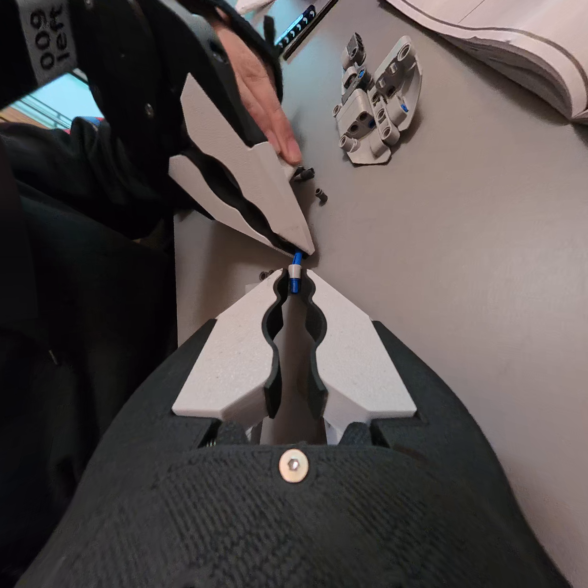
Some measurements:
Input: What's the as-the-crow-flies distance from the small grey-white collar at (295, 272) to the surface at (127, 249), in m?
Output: 0.245
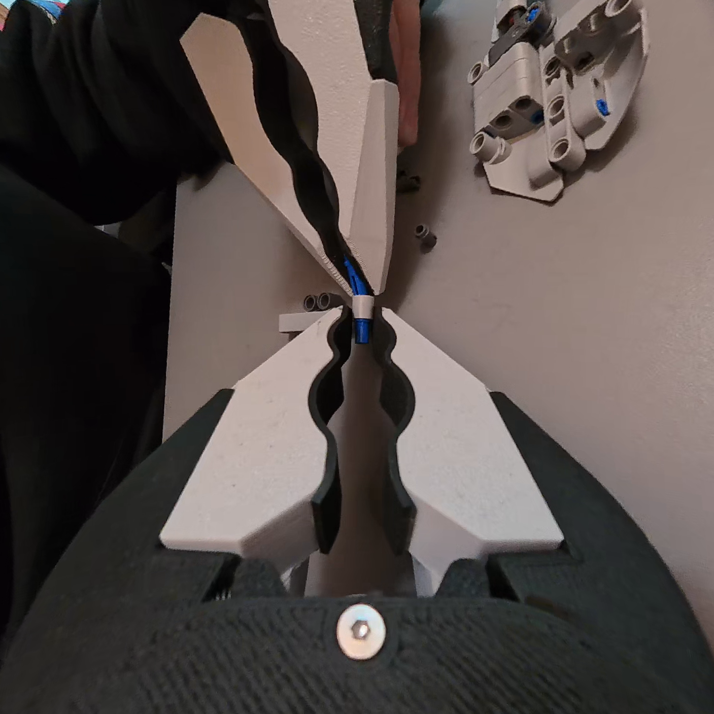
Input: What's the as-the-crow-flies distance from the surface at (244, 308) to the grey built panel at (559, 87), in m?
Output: 0.167
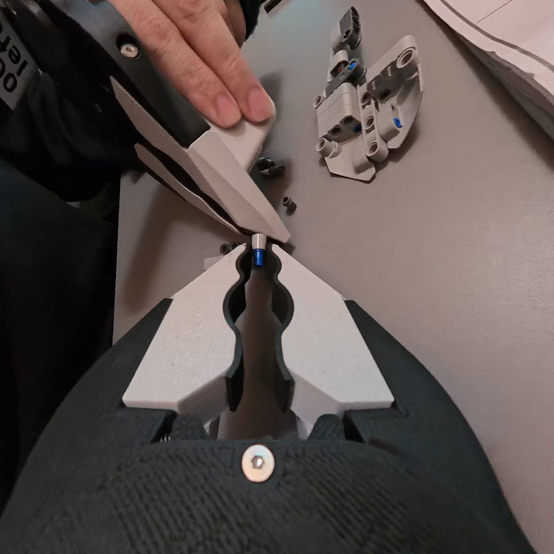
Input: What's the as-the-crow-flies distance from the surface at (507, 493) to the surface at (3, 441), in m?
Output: 0.287
